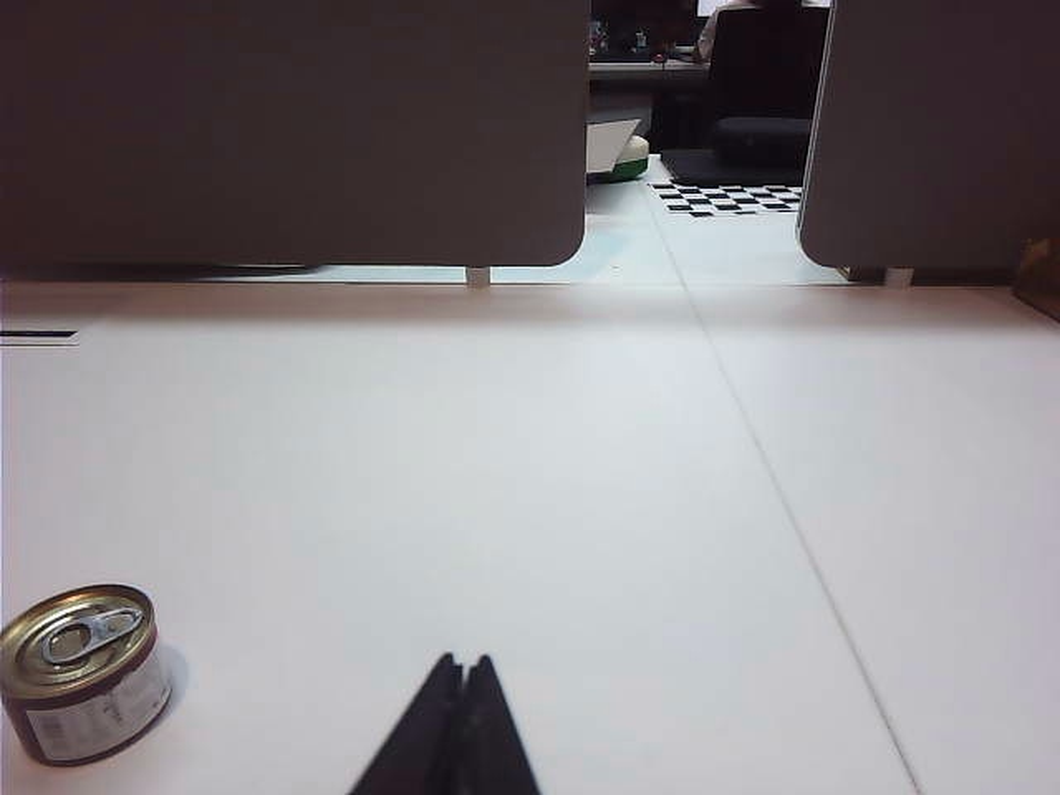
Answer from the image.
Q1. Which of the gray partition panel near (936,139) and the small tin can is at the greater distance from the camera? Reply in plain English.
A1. The gray partition panel is the more distant one.

